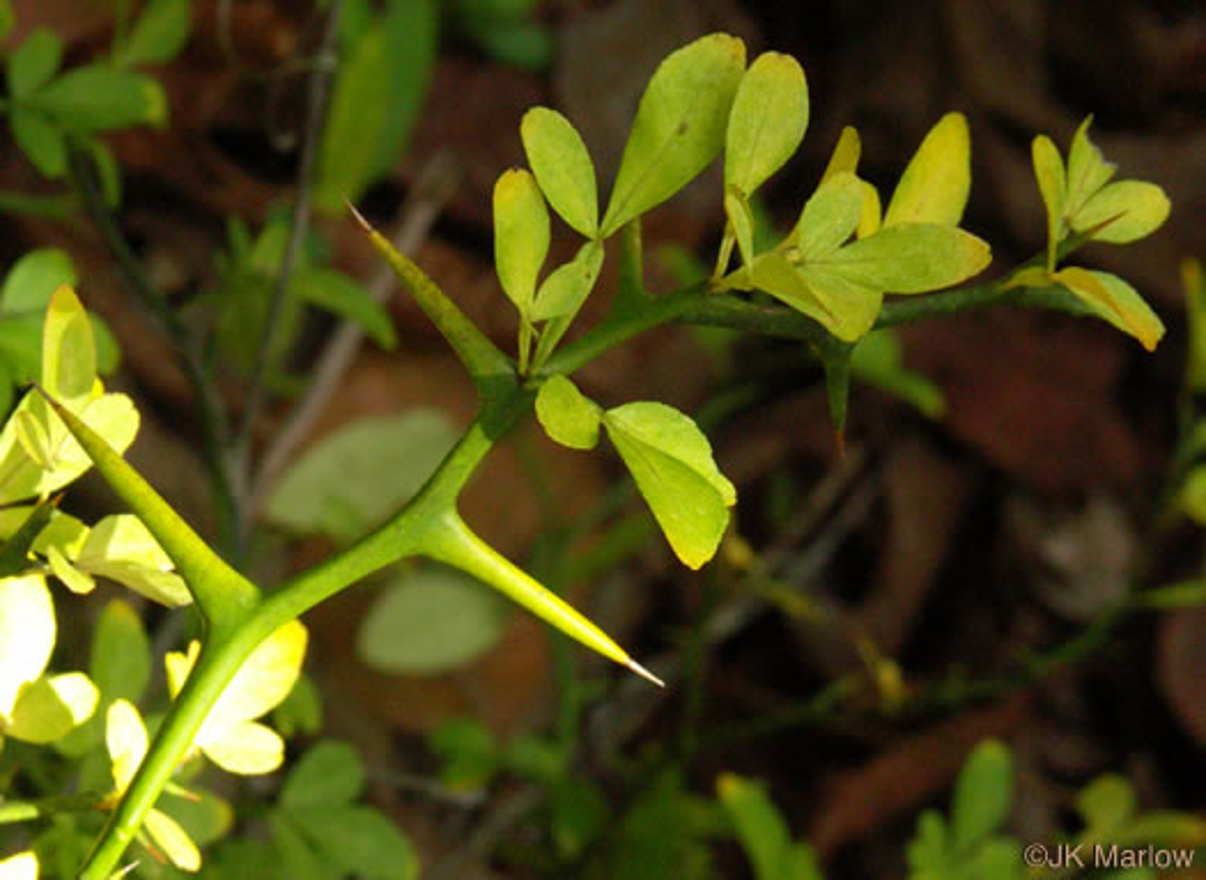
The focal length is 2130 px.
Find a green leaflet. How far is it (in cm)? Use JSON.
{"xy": [676, 127], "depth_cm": 24.9}
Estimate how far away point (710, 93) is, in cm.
24.9
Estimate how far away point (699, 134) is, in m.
0.249
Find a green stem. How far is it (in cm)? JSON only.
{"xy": [175, 341], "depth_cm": 40.1}
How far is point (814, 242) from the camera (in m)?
0.246
